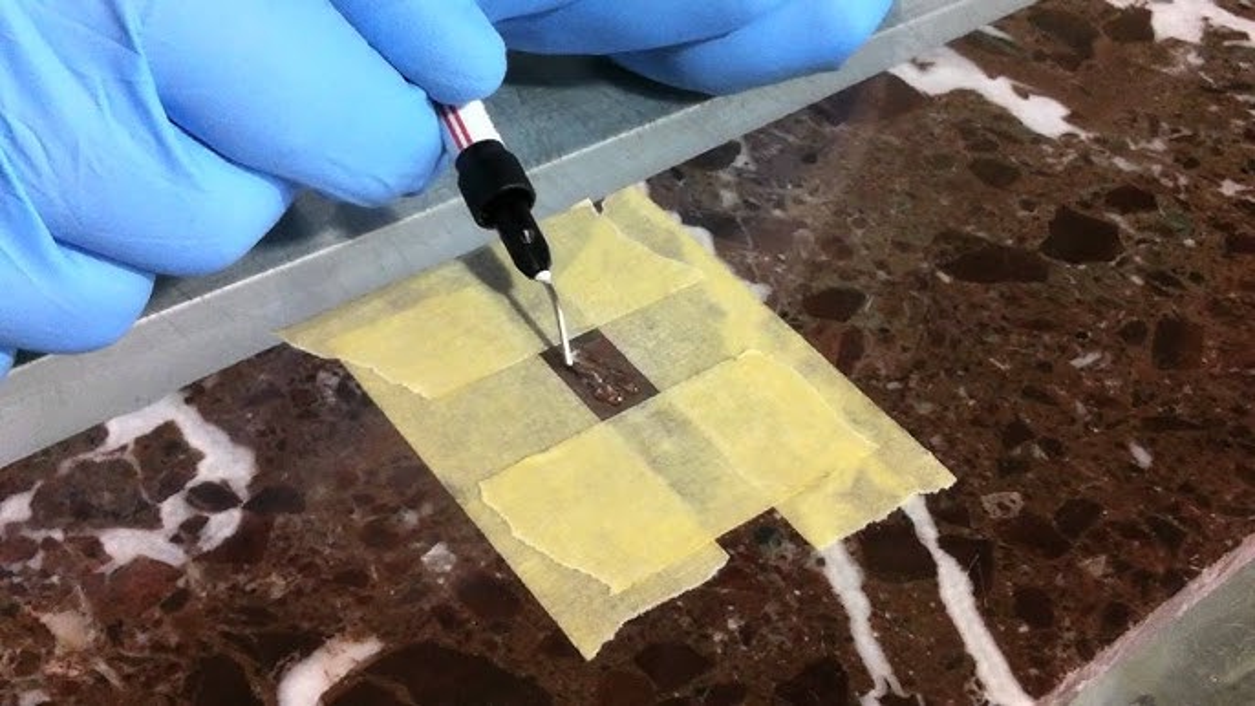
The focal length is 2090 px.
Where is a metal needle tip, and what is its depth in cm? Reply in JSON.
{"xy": [558, 315], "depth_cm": 44.5}
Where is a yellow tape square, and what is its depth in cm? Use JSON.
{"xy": [646, 449], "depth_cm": 43.1}
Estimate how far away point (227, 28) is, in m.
0.40
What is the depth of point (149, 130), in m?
0.40
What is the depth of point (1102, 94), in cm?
52.7
